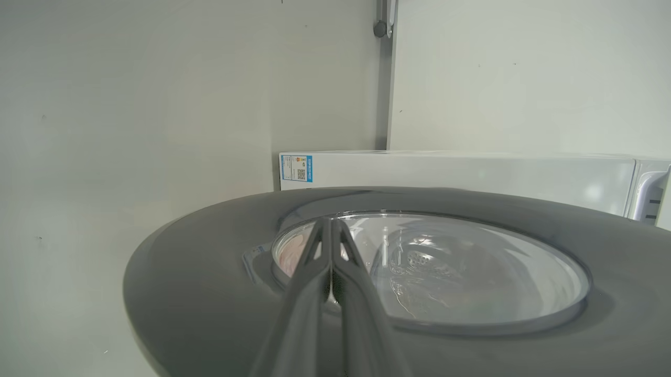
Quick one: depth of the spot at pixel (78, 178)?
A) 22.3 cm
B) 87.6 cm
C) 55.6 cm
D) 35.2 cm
D
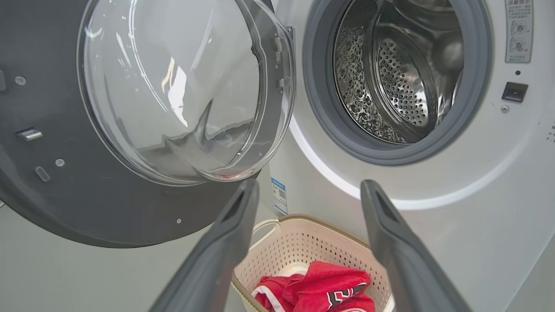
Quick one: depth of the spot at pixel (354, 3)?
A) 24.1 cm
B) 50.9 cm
B
